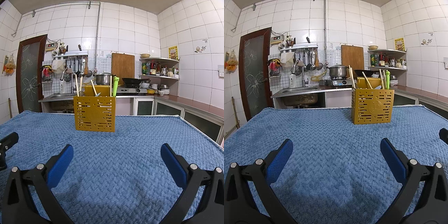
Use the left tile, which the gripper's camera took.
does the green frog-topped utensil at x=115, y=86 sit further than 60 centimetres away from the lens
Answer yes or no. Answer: No
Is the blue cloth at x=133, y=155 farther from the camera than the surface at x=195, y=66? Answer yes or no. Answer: No
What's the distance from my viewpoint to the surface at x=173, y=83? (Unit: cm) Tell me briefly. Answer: The estimated depth of the surface at x=173, y=83 from the camera is 164.4 centimetres.
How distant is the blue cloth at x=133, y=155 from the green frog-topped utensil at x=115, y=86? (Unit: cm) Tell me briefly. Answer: The green frog-topped utensil at x=115, y=86 and the blue cloth at x=133, y=155 are 25.2 centimetres apart.
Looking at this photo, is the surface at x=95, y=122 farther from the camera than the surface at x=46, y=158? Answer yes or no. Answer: Yes
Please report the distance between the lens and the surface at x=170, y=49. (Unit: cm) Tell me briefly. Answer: From where the picture was taken, the surface at x=170, y=49 is about 153.9 centimetres away.
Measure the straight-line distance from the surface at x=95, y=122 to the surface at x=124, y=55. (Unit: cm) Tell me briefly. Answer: The surface at x=95, y=122 and the surface at x=124, y=55 sit about 169.2 centimetres from each other.
